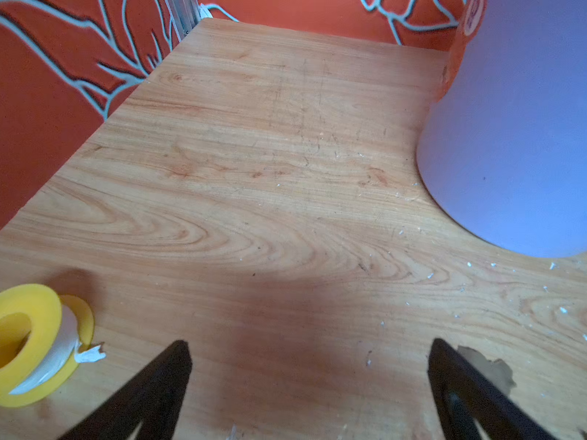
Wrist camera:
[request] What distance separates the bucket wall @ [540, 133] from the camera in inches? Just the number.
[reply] 4.7
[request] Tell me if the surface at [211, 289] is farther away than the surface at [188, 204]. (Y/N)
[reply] N
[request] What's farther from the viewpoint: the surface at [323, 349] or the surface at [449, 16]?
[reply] surface at [449, 16]
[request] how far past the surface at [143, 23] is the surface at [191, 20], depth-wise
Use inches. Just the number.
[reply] 2.8
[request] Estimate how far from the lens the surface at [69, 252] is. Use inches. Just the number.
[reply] 7.8
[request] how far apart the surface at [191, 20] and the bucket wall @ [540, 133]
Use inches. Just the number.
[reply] 18.2
